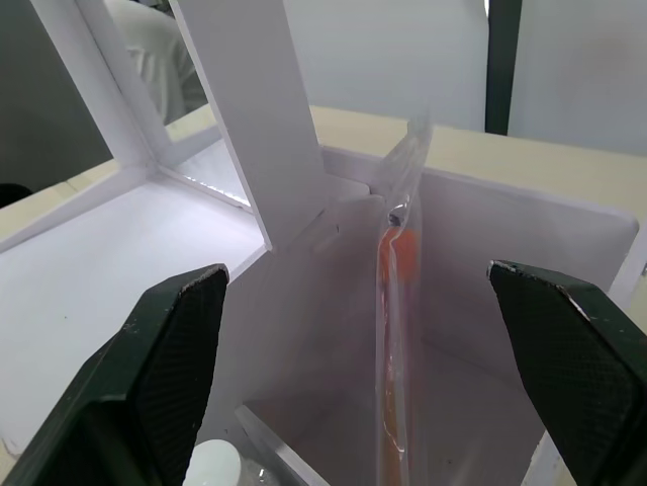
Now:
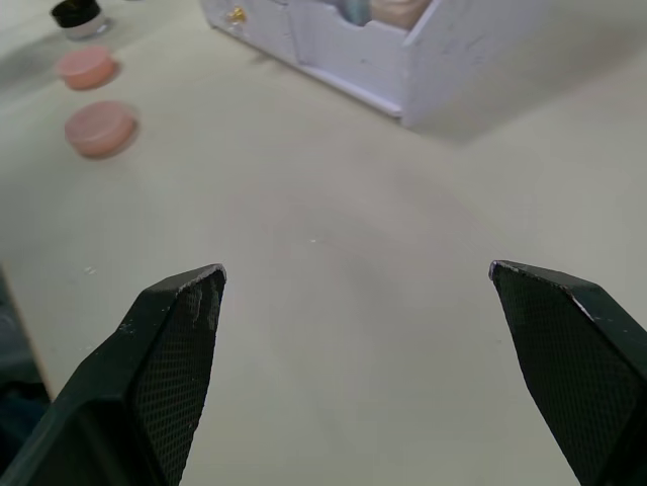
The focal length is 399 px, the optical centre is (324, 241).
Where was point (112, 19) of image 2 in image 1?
out of view
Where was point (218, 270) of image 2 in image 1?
on the gripper
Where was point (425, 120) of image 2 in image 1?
out of view
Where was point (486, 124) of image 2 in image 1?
out of view
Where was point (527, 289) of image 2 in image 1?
on the gripper
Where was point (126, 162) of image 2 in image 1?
out of view
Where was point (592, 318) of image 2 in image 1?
on the gripper
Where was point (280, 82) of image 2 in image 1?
out of view
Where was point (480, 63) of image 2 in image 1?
out of view
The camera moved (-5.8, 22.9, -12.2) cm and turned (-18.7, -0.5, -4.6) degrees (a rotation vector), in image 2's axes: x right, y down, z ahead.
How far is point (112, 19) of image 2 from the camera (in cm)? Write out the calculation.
Same point in image 1: out of view, so can't triangulate
Depth ≈ 47.5 cm
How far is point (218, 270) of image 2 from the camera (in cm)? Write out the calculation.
Same point in image 1: it moves with the camera, so can't triangulate
Depth ≈ 9.7 cm
